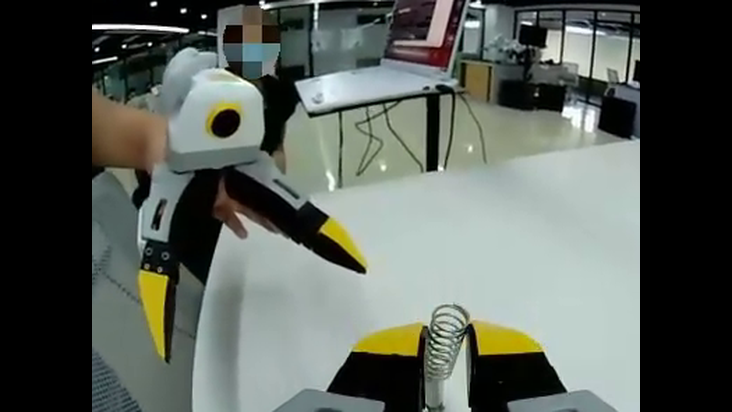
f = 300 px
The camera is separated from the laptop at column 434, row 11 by 47 cm.
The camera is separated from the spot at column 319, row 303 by 28 cm.
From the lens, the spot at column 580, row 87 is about 378 cm away.
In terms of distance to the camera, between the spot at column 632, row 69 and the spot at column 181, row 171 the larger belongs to the spot at column 632, row 69.
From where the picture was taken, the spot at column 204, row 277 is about 32 cm away.
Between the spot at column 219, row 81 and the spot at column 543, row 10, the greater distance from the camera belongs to the spot at column 543, row 10.
